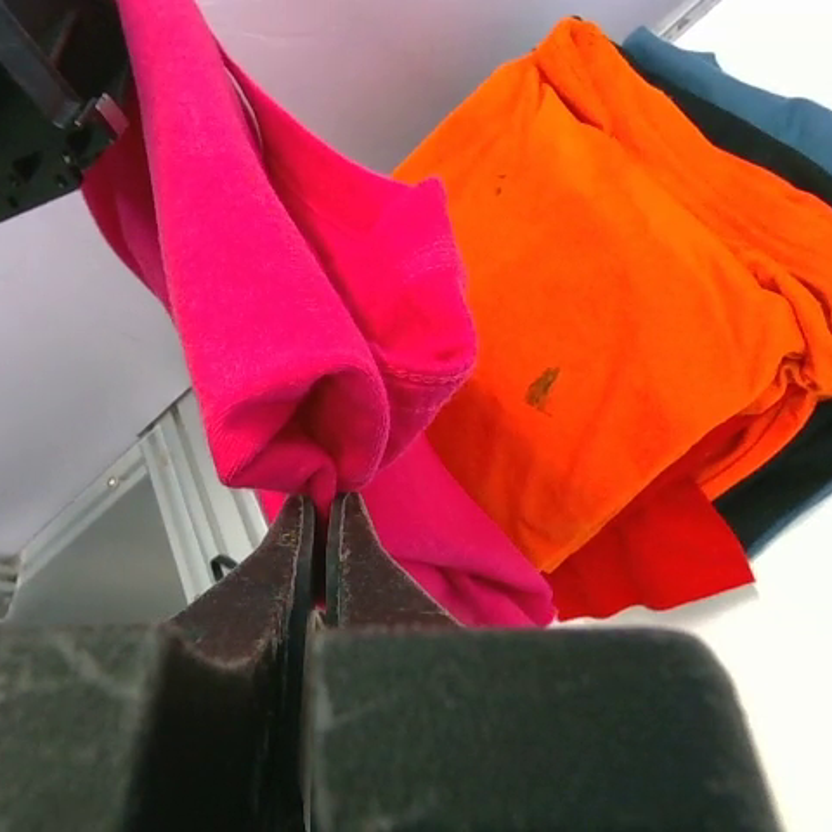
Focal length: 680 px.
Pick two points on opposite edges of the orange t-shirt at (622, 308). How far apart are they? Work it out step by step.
Actual span ~ 24.5 cm
Opposite edges: (454, 112), (758, 466)
Span in pixels = sqrt((758 - 454)**2 + (466 - 112)**2) = 467 px
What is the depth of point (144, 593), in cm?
53.9
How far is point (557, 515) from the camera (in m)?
0.301
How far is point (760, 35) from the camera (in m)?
0.403
